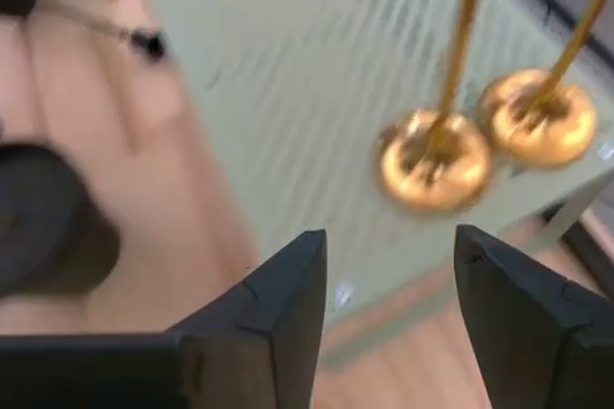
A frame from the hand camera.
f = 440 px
Prompt: To separate the brass candlestick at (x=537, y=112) from the gripper, is it good advice to move the brass candlestick toward the camera image's right?
Response: Yes

Prompt: To get the brass candlestick more centred, should the arm rotate the camera a bit left?
Response: No

Prompt: Someone directly in front of the camera, looking back at it, wants to face the black pot at (x=23, y=236). Should they turn left or right?
Response: Right

Prompt: If the robot kept only the right half of the image, would the black pot at (x=23, y=236) still be visible?
Response: No

